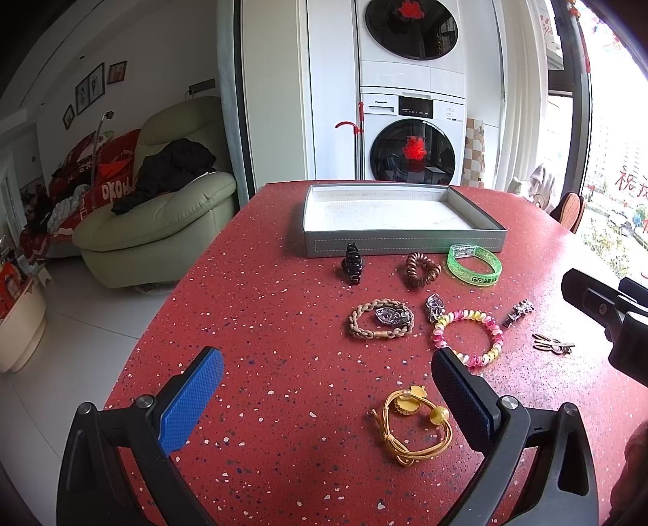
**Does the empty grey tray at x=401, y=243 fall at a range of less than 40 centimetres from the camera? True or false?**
True.

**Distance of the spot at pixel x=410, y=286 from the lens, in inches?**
10.1 inches.

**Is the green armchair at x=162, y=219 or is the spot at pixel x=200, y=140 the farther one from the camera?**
The spot at pixel x=200, y=140.

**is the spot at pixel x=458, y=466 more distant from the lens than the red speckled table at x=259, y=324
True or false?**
False.

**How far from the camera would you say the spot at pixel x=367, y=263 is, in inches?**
11.6 inches.

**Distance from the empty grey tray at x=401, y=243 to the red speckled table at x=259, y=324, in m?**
0.191 metres.

